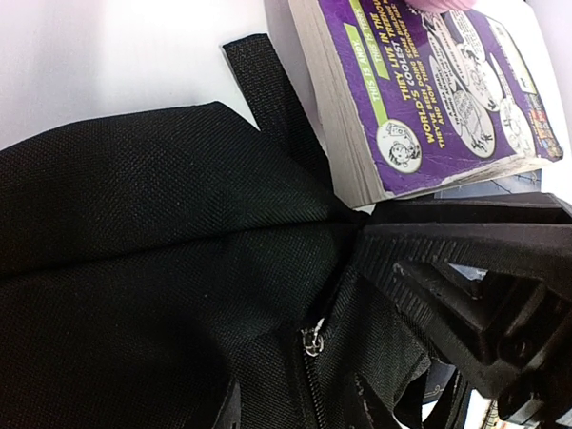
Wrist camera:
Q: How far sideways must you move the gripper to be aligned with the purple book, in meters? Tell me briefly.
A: 0.07 metres right, roughly.
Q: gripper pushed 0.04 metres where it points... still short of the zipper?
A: No
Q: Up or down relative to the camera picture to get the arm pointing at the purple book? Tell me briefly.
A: Up, in its own frame.
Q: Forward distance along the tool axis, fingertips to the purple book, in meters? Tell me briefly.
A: It's 0.09 metres.
